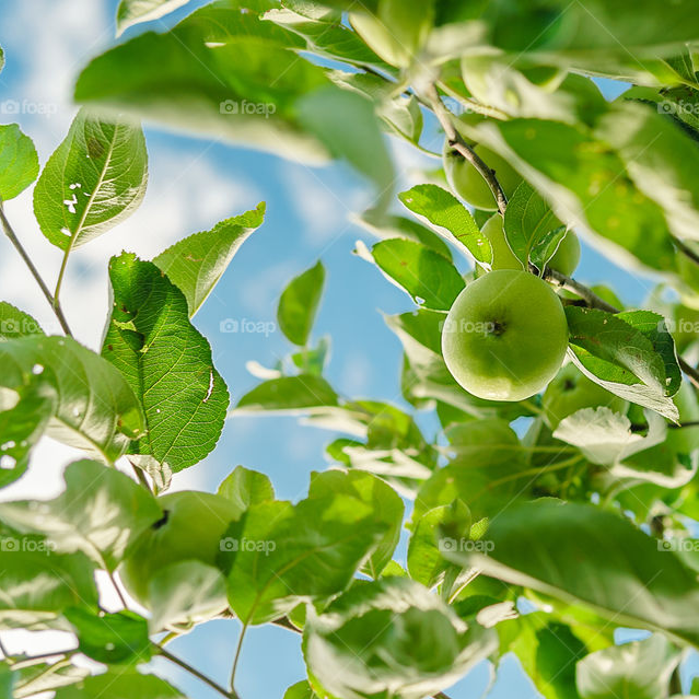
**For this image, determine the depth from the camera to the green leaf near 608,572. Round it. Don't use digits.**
Twenty-seven centimetres.

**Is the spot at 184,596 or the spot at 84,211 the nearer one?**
The spot at 184,596.

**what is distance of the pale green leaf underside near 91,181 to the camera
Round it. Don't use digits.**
Thirty-eight centimetres.

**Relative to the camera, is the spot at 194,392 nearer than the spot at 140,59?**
No.

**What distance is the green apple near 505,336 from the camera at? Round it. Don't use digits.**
Thirty-eight centimetres.

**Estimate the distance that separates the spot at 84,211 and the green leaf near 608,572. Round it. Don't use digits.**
Twenty-seven centimetres.

